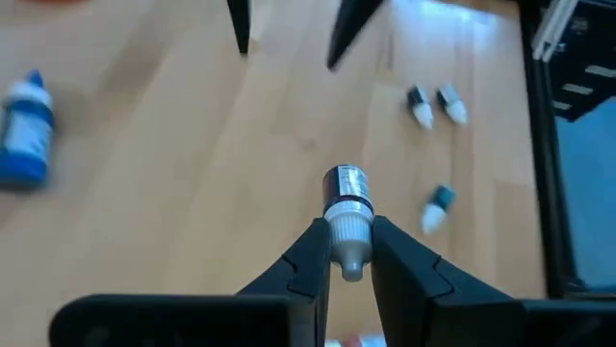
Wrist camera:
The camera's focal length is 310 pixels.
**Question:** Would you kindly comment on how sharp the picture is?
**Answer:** The picture is rather soft, with the tabletop and the items on it noticeably blurry.

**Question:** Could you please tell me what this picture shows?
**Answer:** A black gripper holds a small white-capped bottle above a light wooden table, where a few similar little bottles and a larger blue-and-white bottle can be seen.

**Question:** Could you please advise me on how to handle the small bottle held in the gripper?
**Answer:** Hold it gently but securely around its body, without squeezing hard, in case it leaks.

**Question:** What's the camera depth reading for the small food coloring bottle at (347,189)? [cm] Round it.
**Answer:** It's roughly 11 cm from the lens.

